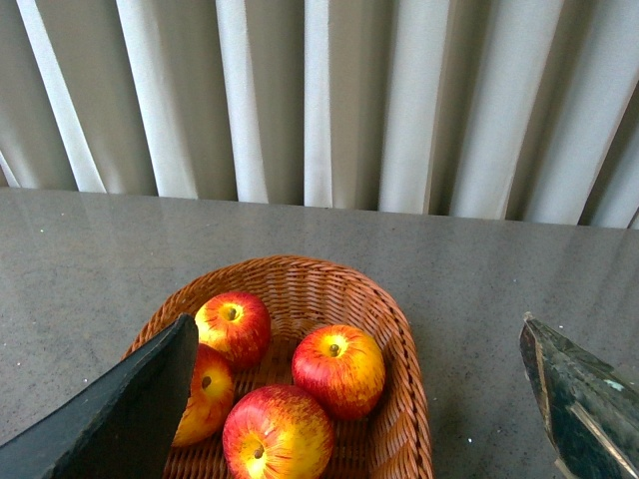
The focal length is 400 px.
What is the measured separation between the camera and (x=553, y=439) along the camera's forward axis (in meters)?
0.086

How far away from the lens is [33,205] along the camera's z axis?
70.8 cm

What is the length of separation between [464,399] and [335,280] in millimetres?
166

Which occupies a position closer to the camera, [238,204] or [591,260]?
[591,260]

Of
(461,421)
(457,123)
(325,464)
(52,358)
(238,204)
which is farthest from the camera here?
(238,204)

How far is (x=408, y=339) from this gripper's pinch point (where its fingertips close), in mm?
246

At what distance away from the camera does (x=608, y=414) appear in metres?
0.071

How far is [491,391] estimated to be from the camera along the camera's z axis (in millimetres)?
379

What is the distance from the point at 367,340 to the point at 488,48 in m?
0.458

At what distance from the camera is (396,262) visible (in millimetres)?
560

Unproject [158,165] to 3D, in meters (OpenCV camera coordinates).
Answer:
(-0.275, -0.136, 0.681)

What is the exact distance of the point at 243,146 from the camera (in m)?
0.634

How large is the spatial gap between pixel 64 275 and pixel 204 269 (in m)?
0.186

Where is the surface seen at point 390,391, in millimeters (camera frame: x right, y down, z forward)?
(56, 115, 309)

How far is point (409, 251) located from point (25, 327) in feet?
1.617

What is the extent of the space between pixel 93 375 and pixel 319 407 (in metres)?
0.252

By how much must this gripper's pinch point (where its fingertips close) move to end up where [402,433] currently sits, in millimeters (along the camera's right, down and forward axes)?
(49, 108, 168)

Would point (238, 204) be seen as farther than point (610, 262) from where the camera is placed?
Yes

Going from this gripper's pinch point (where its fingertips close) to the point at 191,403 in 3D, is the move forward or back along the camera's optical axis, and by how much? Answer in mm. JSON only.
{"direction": "forward", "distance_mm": 173}

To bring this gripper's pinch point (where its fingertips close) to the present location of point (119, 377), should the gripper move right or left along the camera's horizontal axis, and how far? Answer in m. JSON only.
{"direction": "left", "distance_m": 0.046}

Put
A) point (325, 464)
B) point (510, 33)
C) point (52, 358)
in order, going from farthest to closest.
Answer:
1. point (510, 33)
2. point (52, 358)
3. point (325, 464)

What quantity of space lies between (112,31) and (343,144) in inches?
15.47

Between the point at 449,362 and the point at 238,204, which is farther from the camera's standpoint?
the point at 238,204

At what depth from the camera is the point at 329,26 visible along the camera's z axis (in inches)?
20.25

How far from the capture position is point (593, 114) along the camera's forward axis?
559mm

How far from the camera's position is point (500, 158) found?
603mm

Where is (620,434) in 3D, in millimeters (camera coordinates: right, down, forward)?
(53, 33, 69)
